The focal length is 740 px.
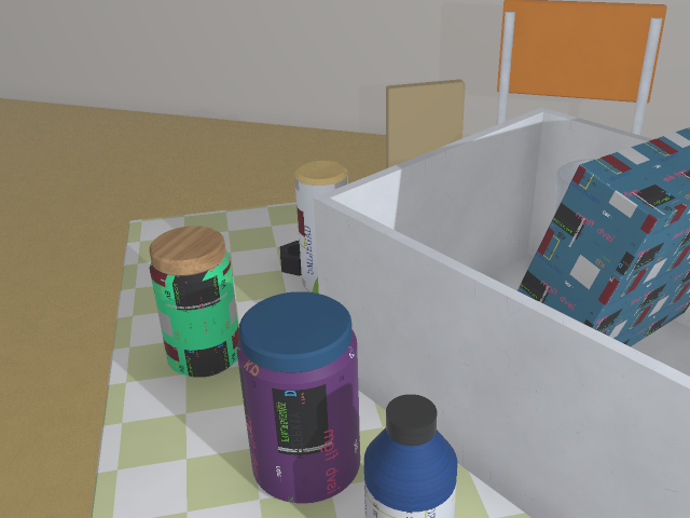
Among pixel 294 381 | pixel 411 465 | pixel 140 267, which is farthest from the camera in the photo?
pixel 140 267

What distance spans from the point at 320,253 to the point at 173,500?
22.3 centimetres

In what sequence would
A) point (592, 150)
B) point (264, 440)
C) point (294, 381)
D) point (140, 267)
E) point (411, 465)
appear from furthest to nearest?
point (140, 267), point (592, 150), point (264, 440), point (294, 381), point (411, 465)

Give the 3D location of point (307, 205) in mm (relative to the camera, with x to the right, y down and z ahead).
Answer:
(-36, -52, 723)

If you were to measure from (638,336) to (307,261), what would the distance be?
1.079ft

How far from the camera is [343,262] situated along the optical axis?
593mm

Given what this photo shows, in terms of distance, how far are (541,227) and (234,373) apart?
0.368m

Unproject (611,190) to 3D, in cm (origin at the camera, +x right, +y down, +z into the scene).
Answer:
(15.9, -4.1, 44.0)

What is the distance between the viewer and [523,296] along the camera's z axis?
463 millimetres

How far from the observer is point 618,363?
415 mm

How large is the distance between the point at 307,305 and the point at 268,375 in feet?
0.200

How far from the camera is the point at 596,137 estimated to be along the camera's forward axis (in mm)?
709

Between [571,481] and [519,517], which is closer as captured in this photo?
[571,481]

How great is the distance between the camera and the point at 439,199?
0.687 meters

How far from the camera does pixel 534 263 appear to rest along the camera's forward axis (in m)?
0.500

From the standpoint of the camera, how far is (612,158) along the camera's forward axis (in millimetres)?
469

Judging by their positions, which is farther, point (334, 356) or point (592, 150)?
point (592, 150)

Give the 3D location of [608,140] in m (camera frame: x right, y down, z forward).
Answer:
(0.250, -0.112, 0.701)

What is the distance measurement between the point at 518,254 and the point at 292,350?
1.361 feet

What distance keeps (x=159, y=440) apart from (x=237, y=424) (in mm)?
65

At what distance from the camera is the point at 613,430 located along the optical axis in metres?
0.435

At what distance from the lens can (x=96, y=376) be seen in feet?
6.650

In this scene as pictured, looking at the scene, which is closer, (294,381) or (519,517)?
(294,381)
